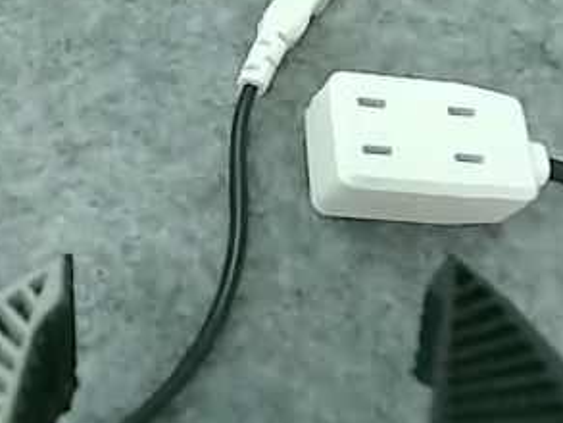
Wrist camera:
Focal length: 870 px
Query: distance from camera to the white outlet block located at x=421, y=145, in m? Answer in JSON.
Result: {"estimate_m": 0.192}
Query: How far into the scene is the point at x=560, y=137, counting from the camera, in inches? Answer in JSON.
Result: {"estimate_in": 9.0}
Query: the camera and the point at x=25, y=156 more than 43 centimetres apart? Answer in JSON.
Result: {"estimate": false}
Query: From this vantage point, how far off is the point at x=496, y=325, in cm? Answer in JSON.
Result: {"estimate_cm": 12.2}
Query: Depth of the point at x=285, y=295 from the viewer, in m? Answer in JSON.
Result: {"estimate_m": 0.189}
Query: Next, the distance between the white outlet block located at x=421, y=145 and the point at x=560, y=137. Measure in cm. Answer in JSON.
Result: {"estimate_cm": 5.3}
